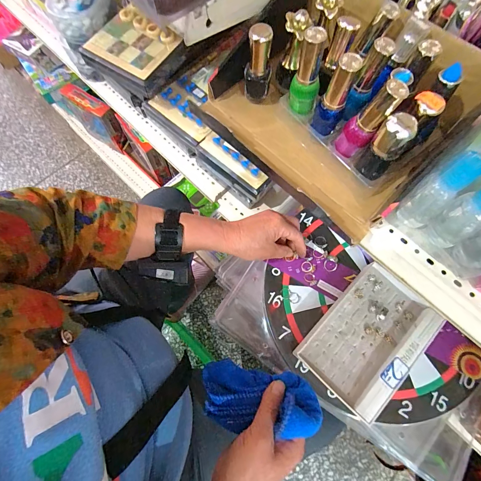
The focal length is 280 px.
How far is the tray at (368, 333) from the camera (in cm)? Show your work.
Endpoints: (412, 292), (330, 390)
Physical size ≈ 18.2 cm
Apparent size = √((412 - 330)² + (390 - 292)²) = 128 px
Depth = focal length × physical size / apparent size = 280 × 18.2 / 128 = 39.8 cm
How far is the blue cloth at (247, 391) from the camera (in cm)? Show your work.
Endpoints: (204, 389), (322, 414)
Physical size ≈ 13.1 cm
Apparent size = √((322 - 204)² + (414 - 389)²) = 121 px
Depth = focal length × physical size / apparent size = 280 × 13.1 / 121 = 30.3 cm
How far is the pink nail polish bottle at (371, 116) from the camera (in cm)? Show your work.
Endpoints: (405, 83), (337, 153)
Physical size ≈ 8.8 cm
Apparent size = √((405 - 337)² + (153 - 83)²) = 98 px
Depth = focal length × physical size / apparent size = 280 × 8.8 / 98 = 25.1 cm
